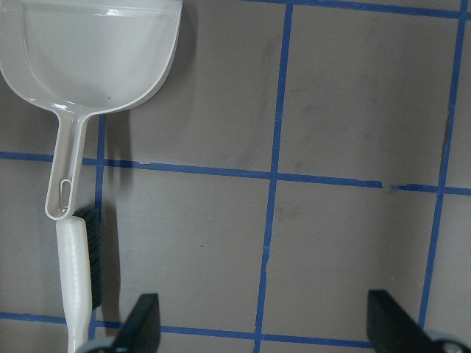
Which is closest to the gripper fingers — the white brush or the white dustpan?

The white brush.

